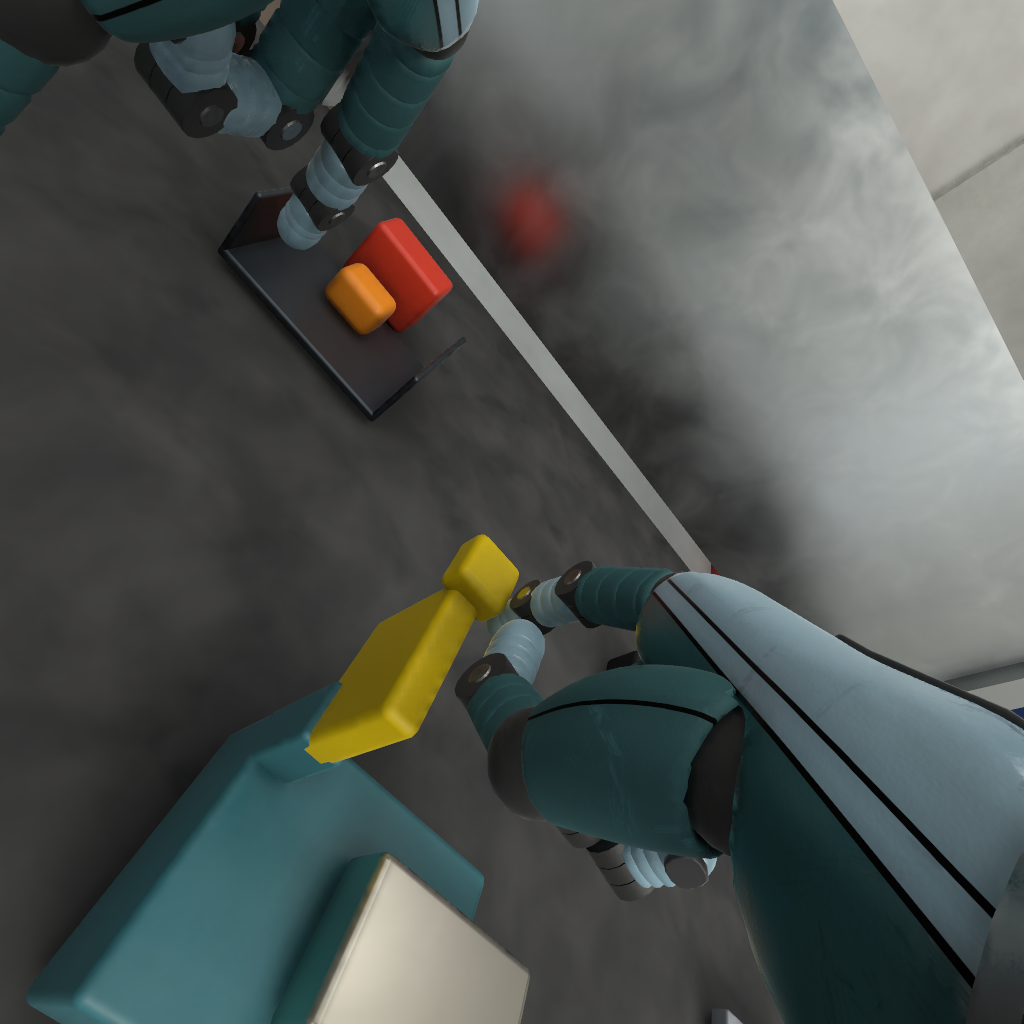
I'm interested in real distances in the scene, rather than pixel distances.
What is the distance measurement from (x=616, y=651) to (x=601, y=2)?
470 mm

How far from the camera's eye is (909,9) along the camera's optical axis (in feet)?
9.312

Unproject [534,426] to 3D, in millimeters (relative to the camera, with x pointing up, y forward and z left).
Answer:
(75, 505, -20)

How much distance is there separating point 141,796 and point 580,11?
53.4 cm

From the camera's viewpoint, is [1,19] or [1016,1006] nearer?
[1016,1006]

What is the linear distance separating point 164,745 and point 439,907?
0.348 ft

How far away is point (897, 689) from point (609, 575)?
0.259ft

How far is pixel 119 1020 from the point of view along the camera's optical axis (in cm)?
12.5

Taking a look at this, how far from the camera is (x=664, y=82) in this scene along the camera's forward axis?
1.384 ft

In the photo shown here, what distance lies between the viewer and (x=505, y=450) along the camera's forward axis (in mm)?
450

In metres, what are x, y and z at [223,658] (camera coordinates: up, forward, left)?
(-0.056, 0.221, 0.111)

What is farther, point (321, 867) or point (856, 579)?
point (856, 579)

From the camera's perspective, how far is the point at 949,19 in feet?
9.248

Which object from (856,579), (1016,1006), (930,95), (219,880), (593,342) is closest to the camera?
(1016,1006)

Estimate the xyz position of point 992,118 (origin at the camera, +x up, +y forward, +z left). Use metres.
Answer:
(2.032, 2.961, -2.481)

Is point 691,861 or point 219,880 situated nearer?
point 691,861

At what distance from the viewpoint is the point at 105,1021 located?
4.90 inches

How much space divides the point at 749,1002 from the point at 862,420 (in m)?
0.449

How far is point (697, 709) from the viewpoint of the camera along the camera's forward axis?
7.5cm

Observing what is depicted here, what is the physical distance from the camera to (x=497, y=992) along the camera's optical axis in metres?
0.174

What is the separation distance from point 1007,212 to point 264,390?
421.0 centimetres

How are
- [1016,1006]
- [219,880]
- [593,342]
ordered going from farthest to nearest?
[593,342], [219,880], [1016,1006]

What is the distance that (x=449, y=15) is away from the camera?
0.097 meters
